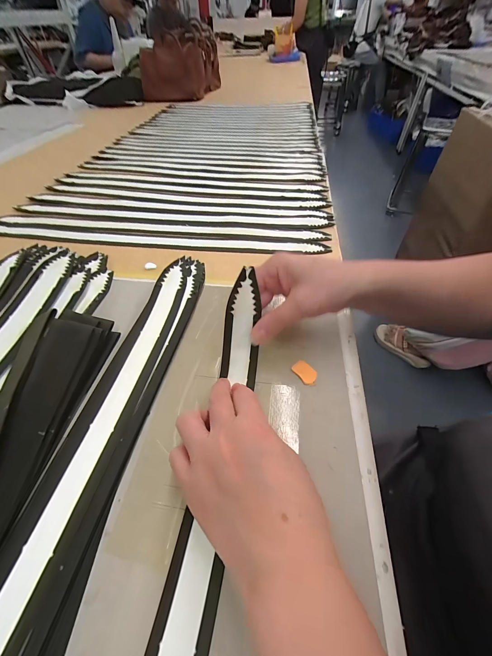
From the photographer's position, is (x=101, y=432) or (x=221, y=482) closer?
(x=221, y=482)

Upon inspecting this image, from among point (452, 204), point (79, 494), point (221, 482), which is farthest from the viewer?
point (452, 204)

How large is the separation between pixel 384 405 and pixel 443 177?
124.9cm

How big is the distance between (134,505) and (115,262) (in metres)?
0.322

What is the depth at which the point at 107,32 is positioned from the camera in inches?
65.08

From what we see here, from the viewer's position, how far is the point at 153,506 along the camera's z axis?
21.2cm

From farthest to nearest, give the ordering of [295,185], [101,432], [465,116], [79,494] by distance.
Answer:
[465,116] → [295,185] → [101,432] → [79,494]

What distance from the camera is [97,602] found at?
179mm

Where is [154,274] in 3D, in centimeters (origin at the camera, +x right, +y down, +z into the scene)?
(-12.9, -7.5, 39.6)

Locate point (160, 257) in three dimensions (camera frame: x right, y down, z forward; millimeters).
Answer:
(-128, -105, 417)

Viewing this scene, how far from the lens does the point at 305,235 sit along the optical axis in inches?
17.80

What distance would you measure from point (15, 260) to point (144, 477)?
323mm

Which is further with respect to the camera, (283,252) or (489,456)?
(283,252)

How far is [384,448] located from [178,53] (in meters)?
1.539

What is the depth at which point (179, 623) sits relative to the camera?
0.170m

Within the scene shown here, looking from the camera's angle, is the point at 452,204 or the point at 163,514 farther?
the point at 452,204

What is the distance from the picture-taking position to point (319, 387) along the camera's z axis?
277 mm

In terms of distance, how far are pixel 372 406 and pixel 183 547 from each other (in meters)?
0.811

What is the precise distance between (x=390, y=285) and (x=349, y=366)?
0.090m

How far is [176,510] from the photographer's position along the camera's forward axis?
8.26 inches

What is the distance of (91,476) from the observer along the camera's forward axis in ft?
0.678

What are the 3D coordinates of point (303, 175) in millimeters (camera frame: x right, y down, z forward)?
(128, -340, 622)

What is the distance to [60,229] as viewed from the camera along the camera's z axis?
0.470 meters
